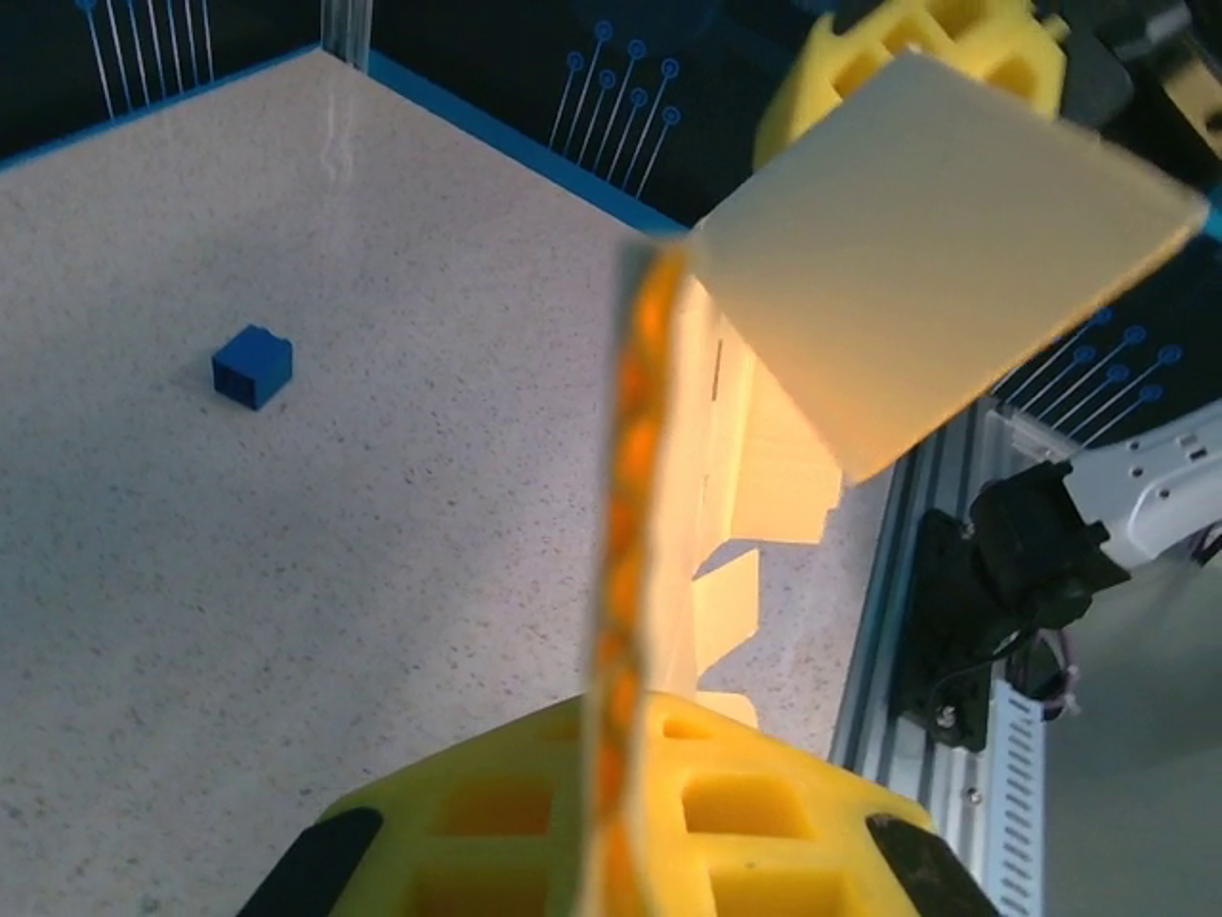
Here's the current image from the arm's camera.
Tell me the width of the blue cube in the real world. 5.1 cm
